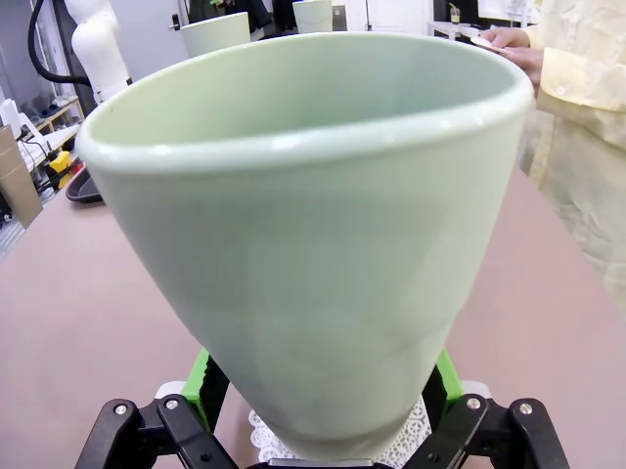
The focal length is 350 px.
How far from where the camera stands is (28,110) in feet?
7.854

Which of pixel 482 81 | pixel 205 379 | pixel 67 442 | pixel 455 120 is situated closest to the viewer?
pixel 455 120

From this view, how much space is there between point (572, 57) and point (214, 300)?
0.466 meters

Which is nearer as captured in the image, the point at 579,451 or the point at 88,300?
the point at 579,451

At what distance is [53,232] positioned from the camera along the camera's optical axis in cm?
33.5

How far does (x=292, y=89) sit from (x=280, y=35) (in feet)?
13.016

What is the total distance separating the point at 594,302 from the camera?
189 mm

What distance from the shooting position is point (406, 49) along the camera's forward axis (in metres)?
0.092

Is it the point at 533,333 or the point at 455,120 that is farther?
the point at 533,333

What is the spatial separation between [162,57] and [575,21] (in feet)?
14.159

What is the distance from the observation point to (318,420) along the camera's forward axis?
0.316ft

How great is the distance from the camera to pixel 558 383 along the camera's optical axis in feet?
0.509

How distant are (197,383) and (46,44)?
3.957 meters

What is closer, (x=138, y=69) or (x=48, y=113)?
(x=48, y=113)

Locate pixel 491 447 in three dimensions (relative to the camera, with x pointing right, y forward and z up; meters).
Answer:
(0.057, 0.091, -0.064)

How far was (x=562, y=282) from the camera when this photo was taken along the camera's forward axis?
0.207 meters

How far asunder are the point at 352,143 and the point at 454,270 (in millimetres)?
36

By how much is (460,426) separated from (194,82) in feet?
0.418

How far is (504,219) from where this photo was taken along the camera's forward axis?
0.265m

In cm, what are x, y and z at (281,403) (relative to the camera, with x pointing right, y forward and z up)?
(-0.9, 9.1, -4.3)

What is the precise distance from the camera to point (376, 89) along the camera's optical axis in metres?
0.103

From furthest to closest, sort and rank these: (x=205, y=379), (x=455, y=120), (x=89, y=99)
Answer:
1. (x=89, y=99)
2. (x=205, y=379)
3. (x=455, y=120)

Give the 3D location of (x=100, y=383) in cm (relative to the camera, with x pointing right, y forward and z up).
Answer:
(-13.8, 18.9, -8.8)
